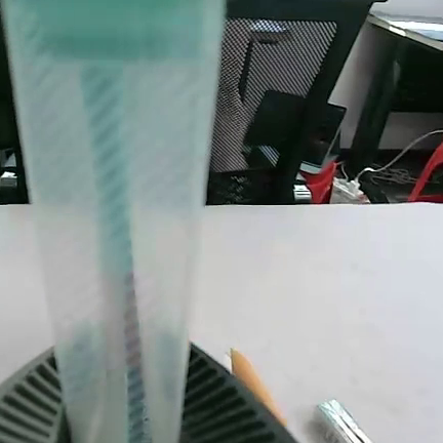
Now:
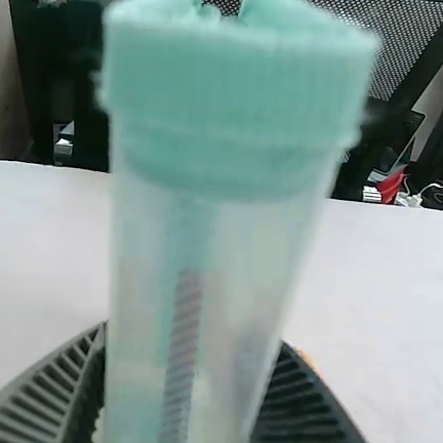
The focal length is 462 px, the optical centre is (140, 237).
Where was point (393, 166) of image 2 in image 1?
[325, 158]
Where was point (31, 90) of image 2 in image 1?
out of view
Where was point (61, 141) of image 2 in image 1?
[5, 173]
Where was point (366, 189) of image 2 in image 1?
[296, 187]
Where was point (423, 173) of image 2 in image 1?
[357, 158]
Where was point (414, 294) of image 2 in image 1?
[335, 287]
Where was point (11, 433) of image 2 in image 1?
on the gripper
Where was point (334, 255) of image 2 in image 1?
[263, 260]
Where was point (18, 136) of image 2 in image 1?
out of view
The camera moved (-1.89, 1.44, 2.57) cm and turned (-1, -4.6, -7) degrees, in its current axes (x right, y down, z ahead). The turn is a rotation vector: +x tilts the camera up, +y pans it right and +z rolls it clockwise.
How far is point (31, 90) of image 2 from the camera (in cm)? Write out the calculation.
In image 1: out of view, so can't triangulate
Estimated depth: about 140.5 cm
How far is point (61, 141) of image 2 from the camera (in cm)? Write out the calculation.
In image 1: (5, 173)
Lens distortion: small
Corrected for the turn = (5, 173) rotated by (1, 4.6, 7) degrees = (53, 153)
Disparity in y = 153 - 141 = 12 px
Pixels from centre = 153 - 237 = -84 px
Depth = (focal length * move down - pixels from centre * move ahead) / disparity = (462 * 1.44 - (-84) * 2.57) / 12 = (665.28 - (-215.88)) / 12 = 881.16 / 12 = 73.4 cm
